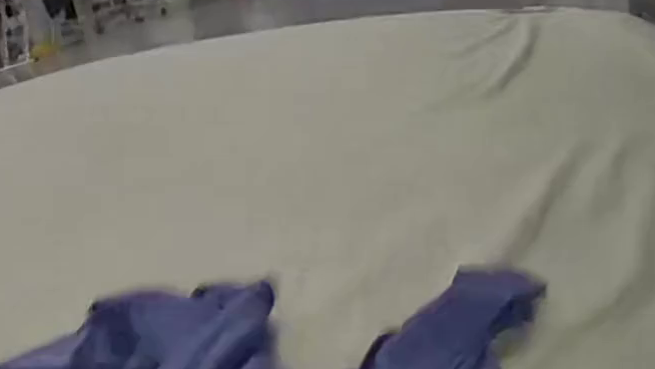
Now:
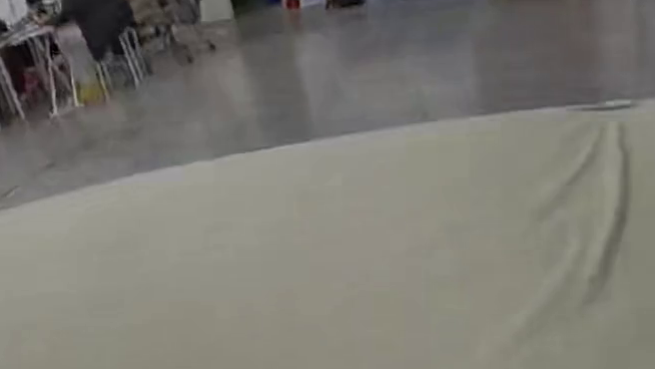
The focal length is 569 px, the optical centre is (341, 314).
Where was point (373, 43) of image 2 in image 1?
[321, 11]
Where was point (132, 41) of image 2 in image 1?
[86, 3]
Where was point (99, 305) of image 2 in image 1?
[51, 136]
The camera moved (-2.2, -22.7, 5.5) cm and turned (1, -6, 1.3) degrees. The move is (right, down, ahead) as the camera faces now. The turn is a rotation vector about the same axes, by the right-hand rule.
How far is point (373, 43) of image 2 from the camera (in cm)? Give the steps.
Match in image 1: (321, 11)
Lens distortion: too large to triangulate
Depth by eye ≈ 390.7 cm
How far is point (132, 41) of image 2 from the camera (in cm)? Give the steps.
Match in image 1: (86, 3)
Lens distortion: too large to triangulate
Depth by eye ≈ 415.3 cm
